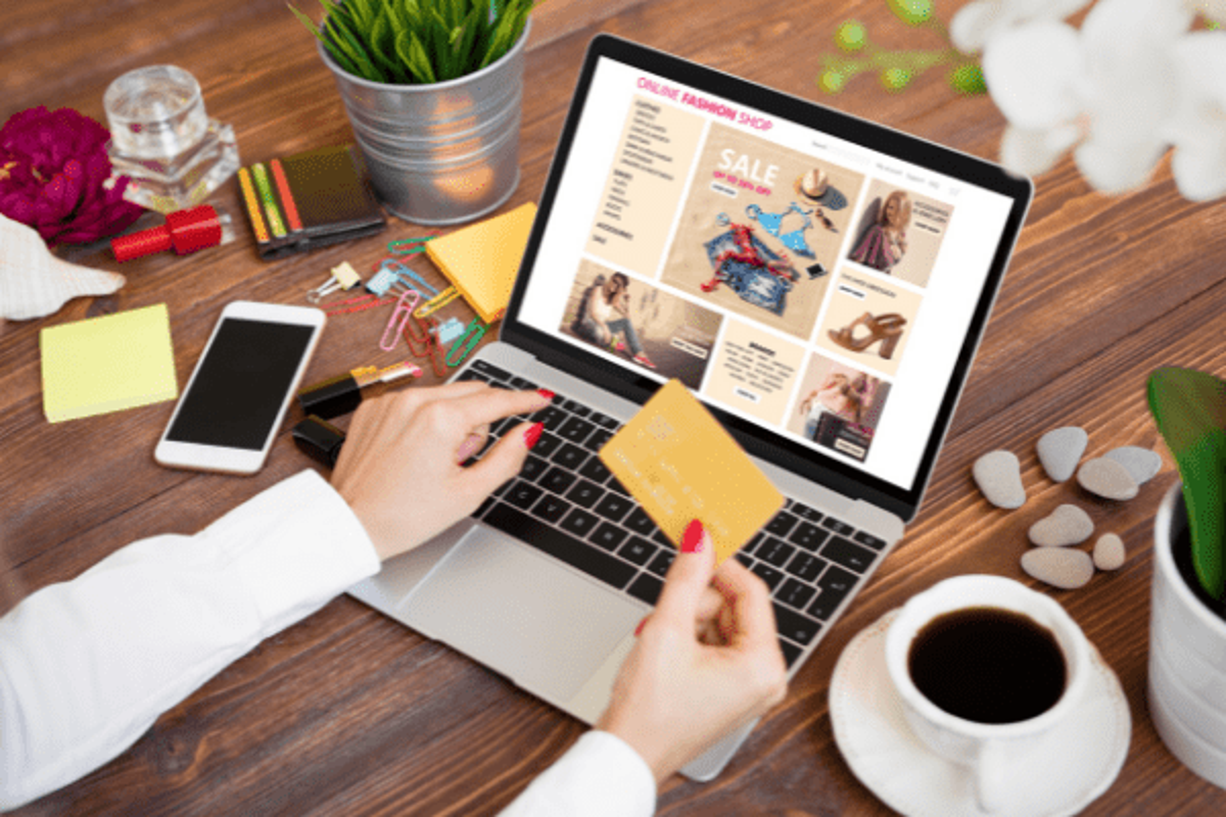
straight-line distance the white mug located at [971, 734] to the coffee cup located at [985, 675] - 0.052 m.
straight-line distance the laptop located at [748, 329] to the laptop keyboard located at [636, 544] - 0.148 m.
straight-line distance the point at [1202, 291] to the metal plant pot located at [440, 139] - 0.537 m.
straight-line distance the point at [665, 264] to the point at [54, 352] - 0.433 m.
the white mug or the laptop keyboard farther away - The laptop keyboard.
